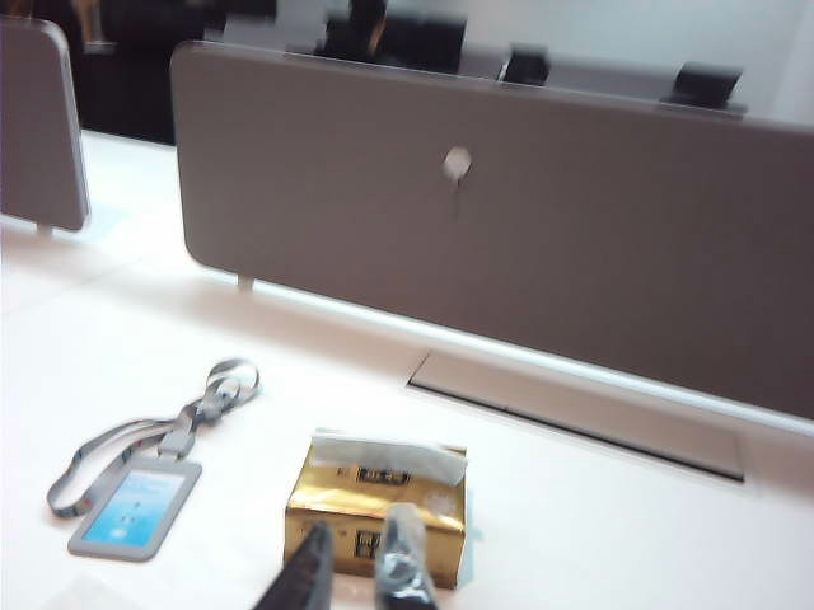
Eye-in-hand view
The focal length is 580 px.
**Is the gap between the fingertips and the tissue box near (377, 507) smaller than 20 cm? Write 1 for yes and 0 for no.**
0

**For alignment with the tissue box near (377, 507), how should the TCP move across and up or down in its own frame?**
left: 2.3 cm, down: 27.3 cm

